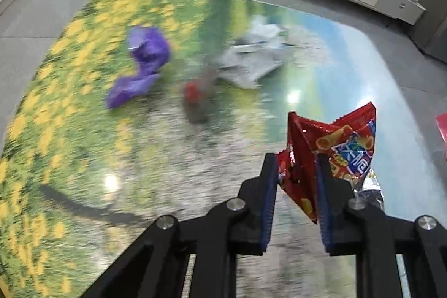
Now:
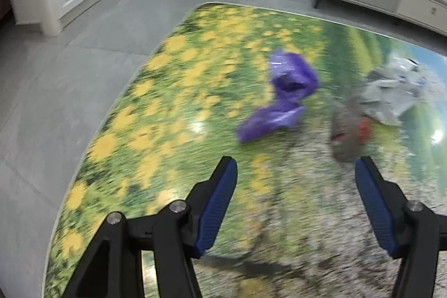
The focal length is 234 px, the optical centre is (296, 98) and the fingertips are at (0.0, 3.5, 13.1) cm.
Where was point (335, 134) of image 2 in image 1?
[186, 97]
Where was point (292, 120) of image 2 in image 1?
[144, 86]
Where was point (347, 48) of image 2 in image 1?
[227, 18]
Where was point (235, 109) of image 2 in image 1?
[110, 82]
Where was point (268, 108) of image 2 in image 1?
[128, 78]
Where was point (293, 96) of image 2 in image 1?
[150, 65]
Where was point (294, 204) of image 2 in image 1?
[147, 161]
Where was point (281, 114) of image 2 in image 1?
[136, 82]
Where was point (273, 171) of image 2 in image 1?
[133, 133]
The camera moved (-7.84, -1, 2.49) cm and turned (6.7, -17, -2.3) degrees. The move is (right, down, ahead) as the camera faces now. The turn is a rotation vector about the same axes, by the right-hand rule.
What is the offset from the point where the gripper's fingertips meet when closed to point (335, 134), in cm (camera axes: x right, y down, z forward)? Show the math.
Match in image 1: (186, 97)
Lens distortion: too large to triangulate
Estimated depth: about 21.4 cm
Right of the camera = (x - centre x) * depth / focal length = (335 - 296) * 21.4 / 234 = 3.6 cm
Down from the camera = (y - centre y) * depth / focal length = (134 - 98) * 21.4 / 234 = 3.3 cm
Offset = (right, down, depth) - fingertips = (3.6, 3.3, 21.4) - (0.0, 3.5, 13.1) = (3.6, -0.2, 8.3) cm
Between the fingers? no
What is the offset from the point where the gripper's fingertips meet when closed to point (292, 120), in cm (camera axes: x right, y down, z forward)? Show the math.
Match in image 1: (144, 86)
Lens distortion: too large to triangulate
Estimated depth: about 19.6 cm
Right of the camera = (x - centre x) * depth / focal length = (292 - 296) * 19.6 / 234 = -0.3 cm
Down from the camera = (y - centre y) * depth / focal length = (120 - 98) * 19.6 / 234 = 1.8 cm
Offset = (right, down, depth) - fingertips = (-0.3, 1.8, 19.6) - (0.0, 3.5, 13.1) = (-0.3, -1.7, 6.5) cm
Between the fingers? no
